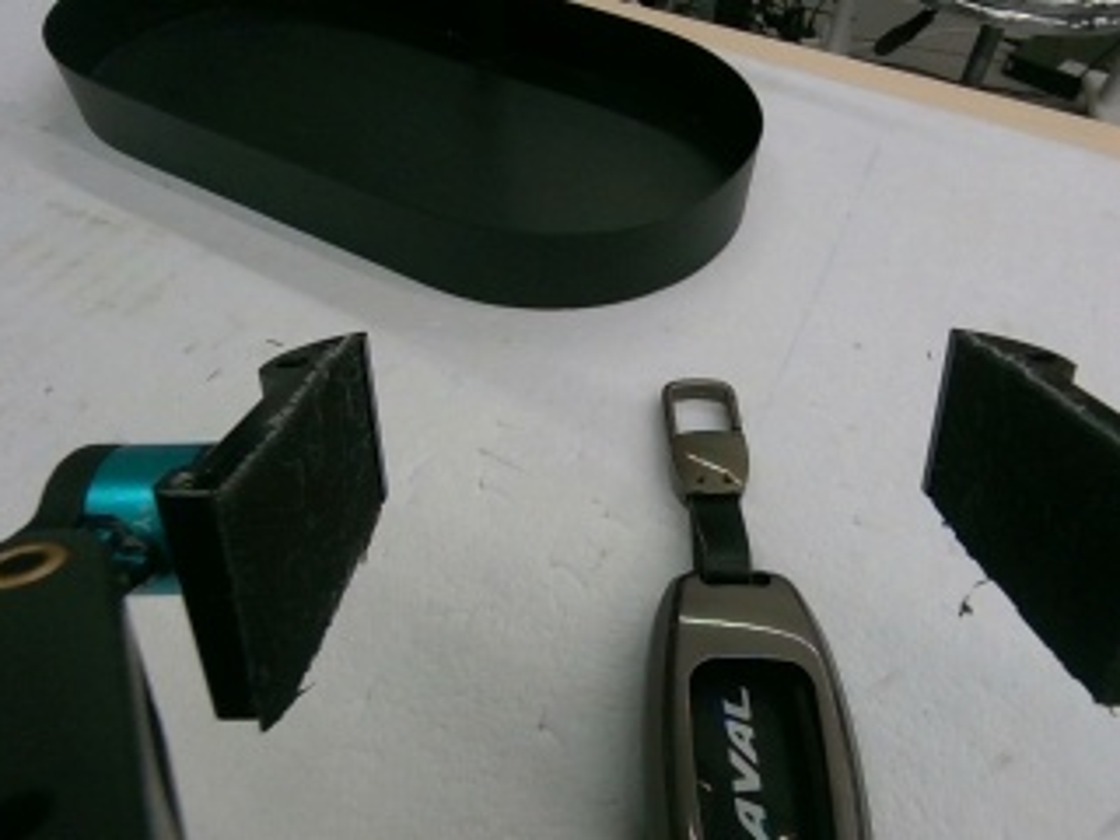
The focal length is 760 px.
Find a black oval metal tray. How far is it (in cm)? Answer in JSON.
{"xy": [509, 141], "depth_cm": 30.6}
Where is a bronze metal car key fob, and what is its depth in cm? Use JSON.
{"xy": [750, 743], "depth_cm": 14.5}
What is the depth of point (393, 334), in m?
0.233
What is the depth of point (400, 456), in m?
0.203
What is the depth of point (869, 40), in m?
1.800
